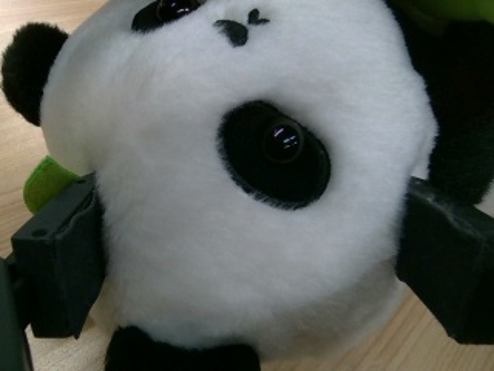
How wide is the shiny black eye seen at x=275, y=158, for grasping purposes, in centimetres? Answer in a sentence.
To fit around the shiny black eye seen at x=275, y=158, the fingers should spread 1.8 centimetres.
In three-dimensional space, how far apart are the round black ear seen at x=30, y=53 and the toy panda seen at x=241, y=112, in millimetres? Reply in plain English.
Straight-line distance, the round black ear seen at x=30, y=53 to the toy panda seen at x=241, y=112: 84 millimetres.
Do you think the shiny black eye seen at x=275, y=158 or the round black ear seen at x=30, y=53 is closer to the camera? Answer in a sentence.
Comparing how far the shiny black eye seen at x=275, y=158 and the round black ear seen at x=30, y=53 are from the camera, the nearer is the shiny black eye.
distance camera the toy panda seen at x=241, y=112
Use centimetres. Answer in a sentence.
From where the picture was taken, the toy panda seen at x=241, y=112 is about 6.9 centimetres away.
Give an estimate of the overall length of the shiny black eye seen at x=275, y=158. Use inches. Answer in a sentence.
The maximum extent of the shiny black eye seen at x=275, y=158 is roughly 1.0 inches.
